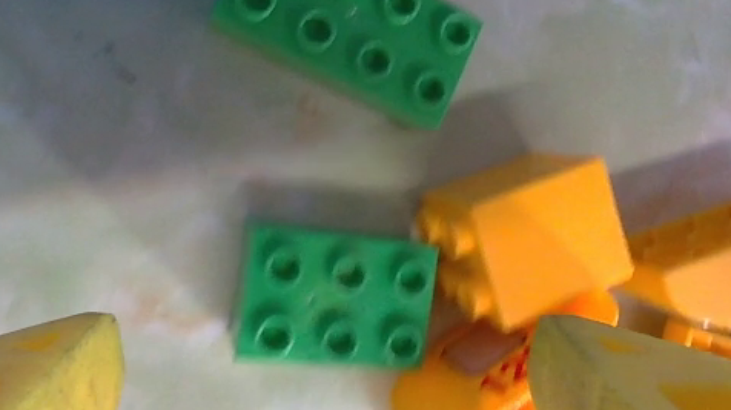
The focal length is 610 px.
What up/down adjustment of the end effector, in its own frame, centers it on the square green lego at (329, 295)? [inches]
down: 1.4 inches

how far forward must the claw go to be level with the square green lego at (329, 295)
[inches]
about 1.5 inches

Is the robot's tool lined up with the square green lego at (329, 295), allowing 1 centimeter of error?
no

